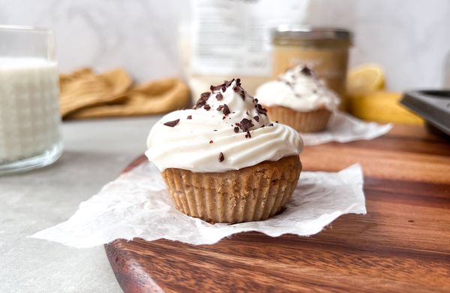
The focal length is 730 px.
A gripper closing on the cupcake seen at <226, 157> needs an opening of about 6.9 cm.
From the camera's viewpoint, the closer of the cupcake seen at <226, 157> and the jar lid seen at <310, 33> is the cupcake.
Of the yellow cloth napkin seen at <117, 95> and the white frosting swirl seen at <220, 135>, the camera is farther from the yellow cloth napkin.
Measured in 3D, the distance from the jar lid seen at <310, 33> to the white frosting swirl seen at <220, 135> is 24.9 cm.
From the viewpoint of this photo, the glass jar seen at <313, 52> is 61.5 cm away.
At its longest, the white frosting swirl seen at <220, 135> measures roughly 7.8 cm.
